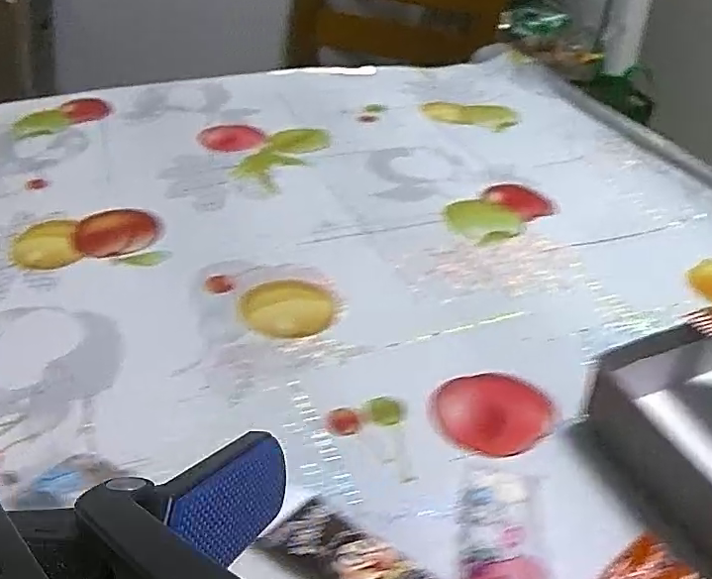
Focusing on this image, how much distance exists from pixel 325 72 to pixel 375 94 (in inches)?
2.81

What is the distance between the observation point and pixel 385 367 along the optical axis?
37.5 centimetres

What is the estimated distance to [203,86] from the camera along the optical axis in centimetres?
69.1

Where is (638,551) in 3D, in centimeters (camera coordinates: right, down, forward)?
(10.5, 10.3, 25.9)

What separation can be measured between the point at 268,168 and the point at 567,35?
1169mm

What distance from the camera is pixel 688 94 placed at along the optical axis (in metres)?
2.631

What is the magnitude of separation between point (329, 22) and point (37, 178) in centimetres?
103.9

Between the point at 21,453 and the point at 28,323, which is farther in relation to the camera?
the point at 28,323

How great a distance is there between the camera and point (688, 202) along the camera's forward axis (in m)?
0.529

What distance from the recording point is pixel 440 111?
668mm

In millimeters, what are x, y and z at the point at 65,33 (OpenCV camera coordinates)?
(-609, -495, 1357)

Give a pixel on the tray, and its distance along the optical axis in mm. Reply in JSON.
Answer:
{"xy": [666, 444], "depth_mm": 283}

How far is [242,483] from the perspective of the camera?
0.132 m

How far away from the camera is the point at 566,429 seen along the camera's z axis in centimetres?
34.0

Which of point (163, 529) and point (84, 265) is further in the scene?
point (84, 265)

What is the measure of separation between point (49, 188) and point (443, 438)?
347 millimetres

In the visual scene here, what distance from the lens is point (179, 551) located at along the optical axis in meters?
0.086

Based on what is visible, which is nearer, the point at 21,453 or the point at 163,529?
the point at 163,529
